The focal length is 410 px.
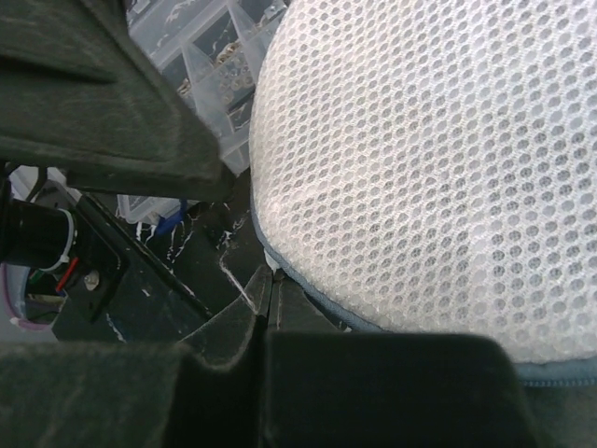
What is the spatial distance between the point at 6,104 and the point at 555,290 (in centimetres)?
13.5

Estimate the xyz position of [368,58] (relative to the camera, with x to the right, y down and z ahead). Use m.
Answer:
(0.024, -0.055, 0.136)

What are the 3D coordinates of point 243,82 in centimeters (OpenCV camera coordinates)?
(-4.5, -11.6, 33.4)

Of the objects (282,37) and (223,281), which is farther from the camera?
(223,281)

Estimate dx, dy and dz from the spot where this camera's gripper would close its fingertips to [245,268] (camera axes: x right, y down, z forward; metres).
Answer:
(-0.029, 0.013, 0.144)

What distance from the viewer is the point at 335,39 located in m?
0.143

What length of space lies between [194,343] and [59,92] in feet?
0.235

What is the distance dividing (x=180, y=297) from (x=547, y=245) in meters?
0.281

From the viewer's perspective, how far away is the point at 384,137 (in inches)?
4.89

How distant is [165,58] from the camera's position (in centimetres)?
39.1

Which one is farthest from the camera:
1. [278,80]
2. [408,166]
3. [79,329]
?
[79,329]

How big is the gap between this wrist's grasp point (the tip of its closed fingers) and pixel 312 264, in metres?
0.031

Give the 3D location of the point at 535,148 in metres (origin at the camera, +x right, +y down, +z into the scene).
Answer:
(0.059, -0.019, 0.101)

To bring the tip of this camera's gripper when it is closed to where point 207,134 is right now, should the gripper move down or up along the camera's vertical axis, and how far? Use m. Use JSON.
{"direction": "up", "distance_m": 0.043}

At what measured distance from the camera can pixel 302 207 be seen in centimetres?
12.9

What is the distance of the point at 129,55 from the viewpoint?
0.334 feet

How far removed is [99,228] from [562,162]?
0.397 metres

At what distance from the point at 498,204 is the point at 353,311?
0.047 meters

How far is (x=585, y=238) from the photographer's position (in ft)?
0.293

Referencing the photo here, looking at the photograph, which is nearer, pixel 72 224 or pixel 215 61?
pixel 215 61

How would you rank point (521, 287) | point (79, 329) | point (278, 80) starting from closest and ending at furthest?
point (521, 287)
point (278, 80)
point (79, 329)

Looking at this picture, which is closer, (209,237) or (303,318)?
(303,318)

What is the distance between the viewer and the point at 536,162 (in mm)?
100

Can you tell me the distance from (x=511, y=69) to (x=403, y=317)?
7.3cm

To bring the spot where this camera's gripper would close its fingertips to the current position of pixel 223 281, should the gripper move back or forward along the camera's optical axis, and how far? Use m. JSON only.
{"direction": "forward", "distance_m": 0.153}

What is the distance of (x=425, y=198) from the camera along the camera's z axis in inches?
4.36

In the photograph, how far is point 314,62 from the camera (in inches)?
5.73
